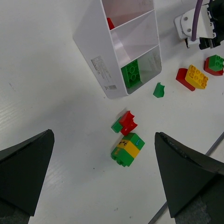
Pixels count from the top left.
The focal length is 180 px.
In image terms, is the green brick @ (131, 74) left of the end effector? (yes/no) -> no
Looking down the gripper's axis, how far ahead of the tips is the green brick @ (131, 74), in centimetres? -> 20.4 cm
